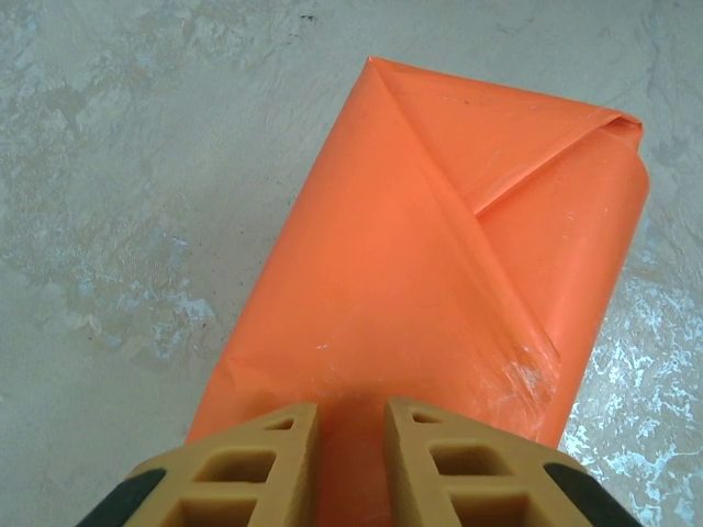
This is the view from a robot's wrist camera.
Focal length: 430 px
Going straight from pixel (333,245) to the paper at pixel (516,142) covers 51 mm.
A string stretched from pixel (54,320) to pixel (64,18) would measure 227 mm.
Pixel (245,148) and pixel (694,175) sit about 281 mm from each other.
